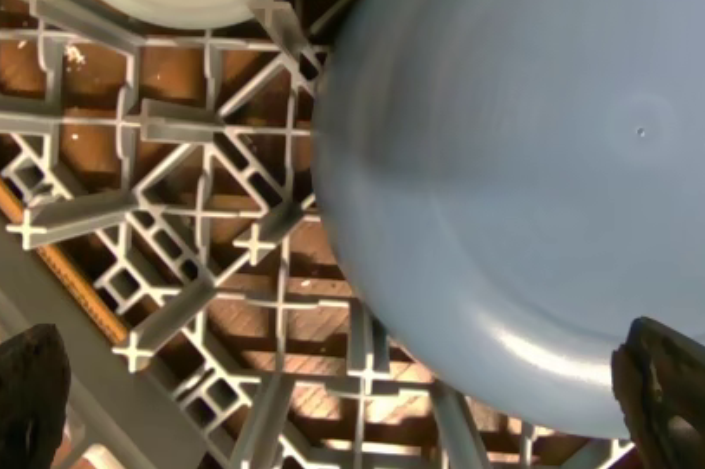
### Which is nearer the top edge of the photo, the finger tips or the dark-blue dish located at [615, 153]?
the dark-blue dish located at [615, 153]

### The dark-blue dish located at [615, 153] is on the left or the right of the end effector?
right

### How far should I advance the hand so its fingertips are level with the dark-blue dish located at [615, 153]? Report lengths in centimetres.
about 7.2 cm

